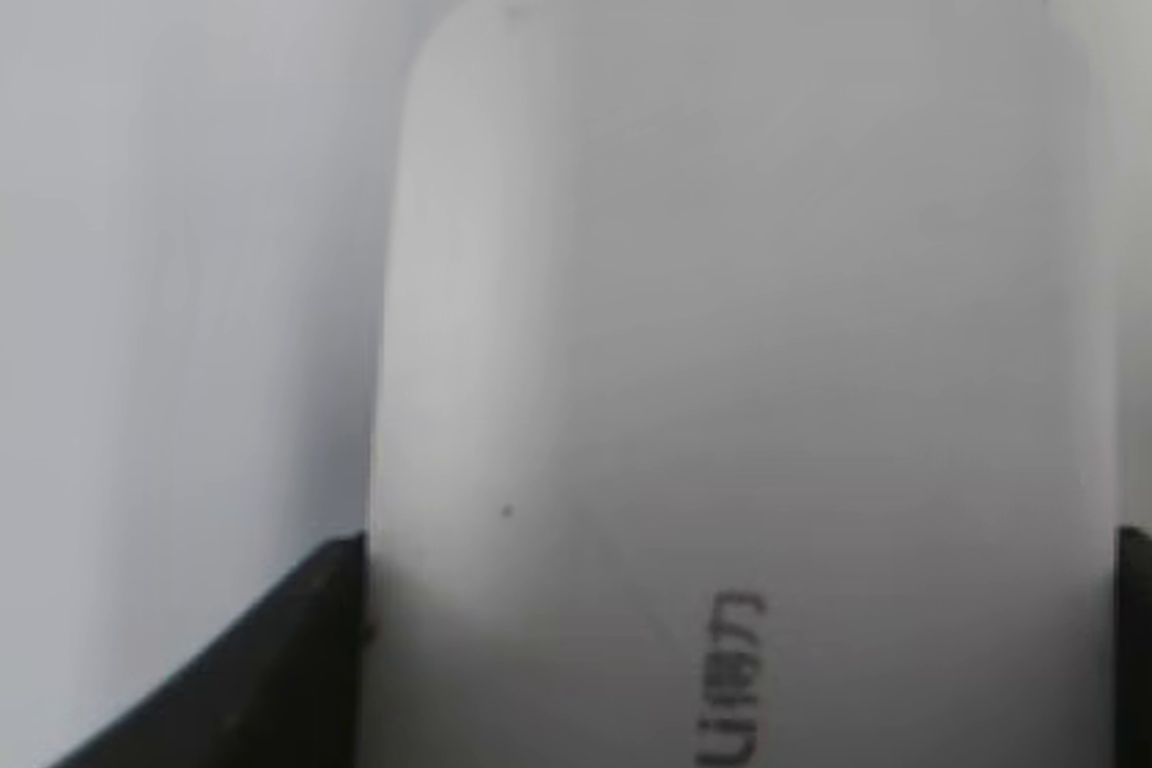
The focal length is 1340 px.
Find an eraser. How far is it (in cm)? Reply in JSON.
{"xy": [739, 415], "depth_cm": 10.7}
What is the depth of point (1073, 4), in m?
0.186
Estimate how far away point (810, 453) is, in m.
0.106
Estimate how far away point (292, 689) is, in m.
0.091
